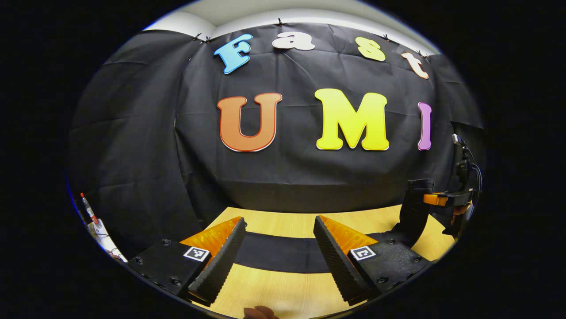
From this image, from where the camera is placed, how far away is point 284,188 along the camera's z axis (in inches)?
24.05

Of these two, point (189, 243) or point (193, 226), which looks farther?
point (193, 226)

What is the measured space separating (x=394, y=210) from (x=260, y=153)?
77.0 cm

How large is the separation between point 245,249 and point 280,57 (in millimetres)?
910

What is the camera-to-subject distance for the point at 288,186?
1.984 ft

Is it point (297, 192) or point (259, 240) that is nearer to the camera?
point (259, 240)

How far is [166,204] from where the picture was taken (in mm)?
525

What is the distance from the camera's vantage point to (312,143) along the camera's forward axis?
0.549 meters

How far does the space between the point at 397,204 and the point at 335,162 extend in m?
0.484

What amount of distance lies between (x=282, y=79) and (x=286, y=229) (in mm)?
723

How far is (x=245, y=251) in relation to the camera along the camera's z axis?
38.1 centimetres

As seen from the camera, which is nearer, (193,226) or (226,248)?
(226,248)

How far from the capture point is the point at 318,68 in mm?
483

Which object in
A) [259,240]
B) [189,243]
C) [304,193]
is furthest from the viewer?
[304,193]

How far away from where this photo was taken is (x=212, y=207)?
0.690m

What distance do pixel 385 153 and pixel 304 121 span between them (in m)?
0.384

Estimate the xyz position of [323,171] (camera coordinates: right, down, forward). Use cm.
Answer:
(16.6, 4.9, 56.6)

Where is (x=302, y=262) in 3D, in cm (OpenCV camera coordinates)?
(6.2, 36.2, 33.1)

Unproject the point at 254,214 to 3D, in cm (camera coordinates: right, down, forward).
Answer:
(-14.0, 30.2, 65.1)

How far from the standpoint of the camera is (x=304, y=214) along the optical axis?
63.9cm

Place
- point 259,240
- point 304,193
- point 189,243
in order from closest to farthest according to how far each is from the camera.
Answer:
point 189,243, point 259,240, point 304,193

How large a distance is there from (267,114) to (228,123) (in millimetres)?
184

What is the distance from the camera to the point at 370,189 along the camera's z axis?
55.0 cm
